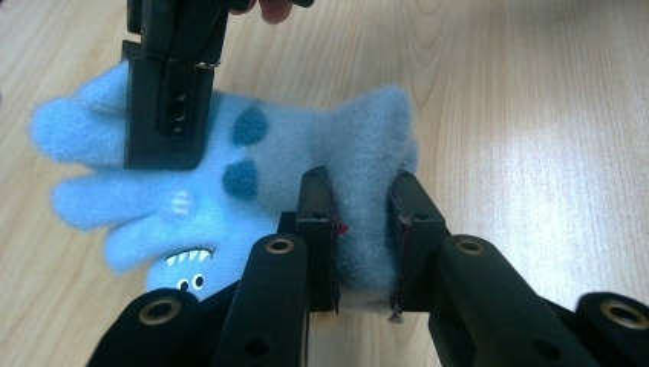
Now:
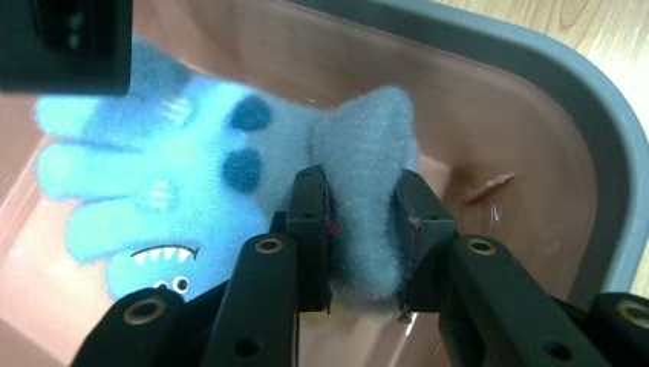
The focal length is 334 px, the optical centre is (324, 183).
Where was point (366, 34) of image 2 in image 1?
out of view
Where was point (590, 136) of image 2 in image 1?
out of view
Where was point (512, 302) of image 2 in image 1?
on the gripper
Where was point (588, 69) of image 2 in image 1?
out of view
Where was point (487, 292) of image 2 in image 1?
on the gripper
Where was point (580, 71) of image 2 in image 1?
out of view
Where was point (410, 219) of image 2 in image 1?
on the gripper
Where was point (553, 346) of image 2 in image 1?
on the gripper
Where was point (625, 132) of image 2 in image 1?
out of view
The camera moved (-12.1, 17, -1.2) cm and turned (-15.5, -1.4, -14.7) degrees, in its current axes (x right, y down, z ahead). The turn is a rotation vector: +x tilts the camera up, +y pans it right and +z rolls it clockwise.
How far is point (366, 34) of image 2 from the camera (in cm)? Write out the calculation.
Match in image 1: out of view, so can't triangulate
Depth by eye ≈ 10.0 cm
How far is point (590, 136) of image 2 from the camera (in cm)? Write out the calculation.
Match in image 1: out of view, so can't triangulate
Depth by eye ≈ 7.6 cm
